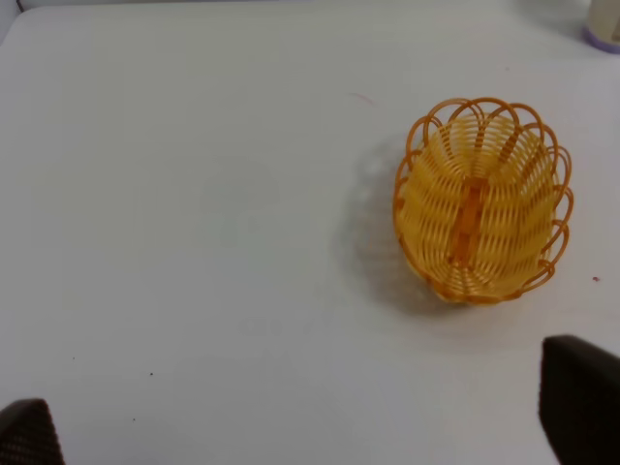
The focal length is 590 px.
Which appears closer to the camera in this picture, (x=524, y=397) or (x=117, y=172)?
(x=524, y=397)

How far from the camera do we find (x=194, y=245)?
432 millimetres

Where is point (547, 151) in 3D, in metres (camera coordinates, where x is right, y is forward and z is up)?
(0.165, 0.420, 0.060)

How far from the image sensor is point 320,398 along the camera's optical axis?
0.359 metres

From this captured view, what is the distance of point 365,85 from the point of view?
0.544 m

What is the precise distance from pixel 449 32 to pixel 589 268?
29.0cm

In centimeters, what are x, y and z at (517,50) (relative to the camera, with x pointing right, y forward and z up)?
(19.4, 56.8, 17.7)

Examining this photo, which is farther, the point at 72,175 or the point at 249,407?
the point at 72,175

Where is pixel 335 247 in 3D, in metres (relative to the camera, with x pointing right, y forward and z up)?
(0.015, 0.431, -0.009)

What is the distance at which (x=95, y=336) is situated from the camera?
1.263ft

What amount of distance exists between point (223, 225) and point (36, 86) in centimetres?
25.1

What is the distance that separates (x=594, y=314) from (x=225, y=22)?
44.8 centimetres

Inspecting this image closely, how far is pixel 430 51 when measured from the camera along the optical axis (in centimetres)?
57.3

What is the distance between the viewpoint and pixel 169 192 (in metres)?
0.465

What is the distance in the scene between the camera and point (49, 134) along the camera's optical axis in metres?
0.507

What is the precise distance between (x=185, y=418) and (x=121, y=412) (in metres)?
0.038

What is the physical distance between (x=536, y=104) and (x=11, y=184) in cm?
44.4

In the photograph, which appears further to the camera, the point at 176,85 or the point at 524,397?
the point at 176,85

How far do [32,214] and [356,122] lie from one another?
27.1 centimetres

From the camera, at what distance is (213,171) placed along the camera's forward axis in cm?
47.9

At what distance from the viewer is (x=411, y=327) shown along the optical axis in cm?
39.0
